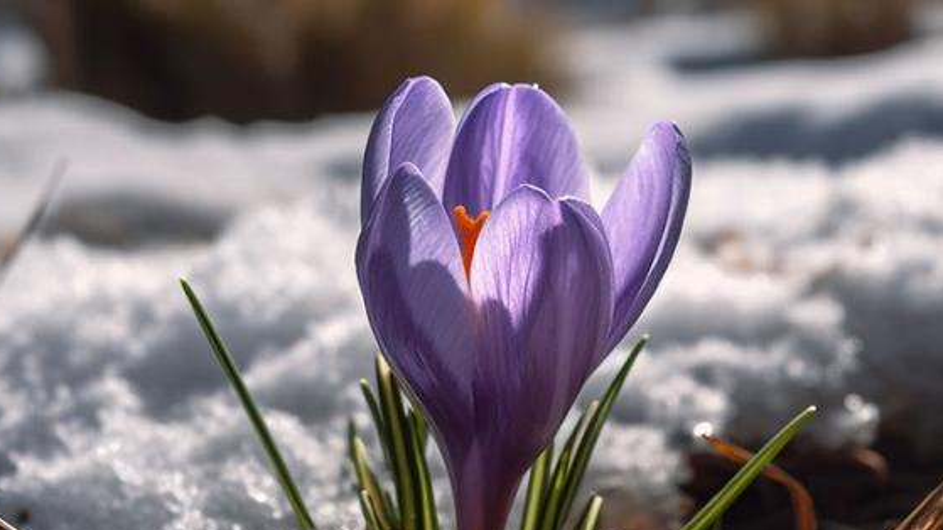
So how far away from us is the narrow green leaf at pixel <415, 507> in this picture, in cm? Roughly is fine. 33cm
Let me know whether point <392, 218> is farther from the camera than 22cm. yes
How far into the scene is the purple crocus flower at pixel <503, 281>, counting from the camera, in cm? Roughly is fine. 29cm
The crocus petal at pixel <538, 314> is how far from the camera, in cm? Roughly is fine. 30cm
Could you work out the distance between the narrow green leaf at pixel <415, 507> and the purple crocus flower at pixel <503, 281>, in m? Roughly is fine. 0.05m
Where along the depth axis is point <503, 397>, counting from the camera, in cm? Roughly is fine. 30cm
